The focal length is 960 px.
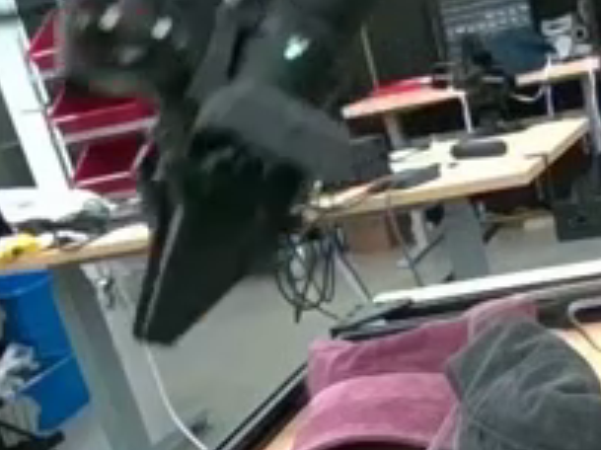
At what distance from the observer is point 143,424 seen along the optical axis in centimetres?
304.4

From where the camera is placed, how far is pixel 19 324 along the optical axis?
3.440 metres

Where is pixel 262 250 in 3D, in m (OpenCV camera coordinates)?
(-0.014, 0.011, 0.418)

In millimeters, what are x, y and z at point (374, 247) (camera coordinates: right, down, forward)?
(243, 72, 3146)

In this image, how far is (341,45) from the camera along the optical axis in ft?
1.426

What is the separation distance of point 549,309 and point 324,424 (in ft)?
0.761

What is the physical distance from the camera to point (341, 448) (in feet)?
2.097

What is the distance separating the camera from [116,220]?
106.89 inches

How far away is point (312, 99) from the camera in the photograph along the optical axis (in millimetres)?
400

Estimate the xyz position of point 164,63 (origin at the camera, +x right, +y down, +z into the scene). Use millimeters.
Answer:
(-50, -62, 410)

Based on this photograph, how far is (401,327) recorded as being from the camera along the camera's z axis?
0.793 metres

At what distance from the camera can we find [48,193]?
10.042ft

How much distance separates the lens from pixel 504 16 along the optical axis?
3659 mm
